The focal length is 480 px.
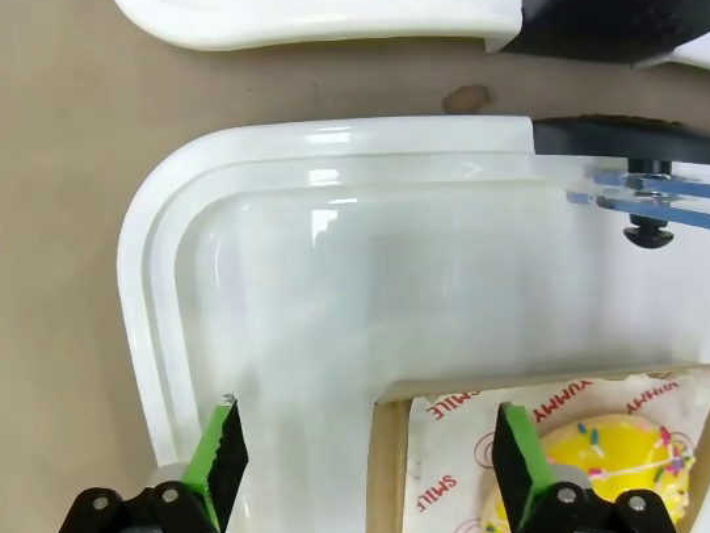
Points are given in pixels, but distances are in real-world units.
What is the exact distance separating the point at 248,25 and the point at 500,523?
19.2cm

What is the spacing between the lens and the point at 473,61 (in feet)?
0.495

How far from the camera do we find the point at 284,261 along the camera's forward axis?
157mm

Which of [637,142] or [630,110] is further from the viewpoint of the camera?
[630,110]

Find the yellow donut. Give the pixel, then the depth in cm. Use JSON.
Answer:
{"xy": [609, 465], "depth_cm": 14.1}

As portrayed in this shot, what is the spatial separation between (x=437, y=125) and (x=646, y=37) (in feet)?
0.225

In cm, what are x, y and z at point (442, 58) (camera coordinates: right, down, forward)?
(3.0, -7.1, 15.1)

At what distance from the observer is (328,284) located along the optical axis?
0.159 metres

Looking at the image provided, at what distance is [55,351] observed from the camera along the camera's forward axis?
6.92 inches

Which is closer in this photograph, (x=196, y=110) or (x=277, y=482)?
(x=196, y=110)

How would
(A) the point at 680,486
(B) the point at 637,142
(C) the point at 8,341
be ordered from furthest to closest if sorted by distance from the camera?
(C) the point at 8,341
(A) the point at 680,486
(B) the point at 637,142

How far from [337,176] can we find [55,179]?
4.54 inches

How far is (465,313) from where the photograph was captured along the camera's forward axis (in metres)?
0.161

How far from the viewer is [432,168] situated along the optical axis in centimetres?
13.5

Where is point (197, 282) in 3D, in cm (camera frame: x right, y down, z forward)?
(-5.3, 0.5, 15.6)

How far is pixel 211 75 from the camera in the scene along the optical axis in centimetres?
15.3

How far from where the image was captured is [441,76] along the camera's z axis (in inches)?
6.00

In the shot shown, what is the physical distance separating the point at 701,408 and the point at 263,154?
0.611 ft
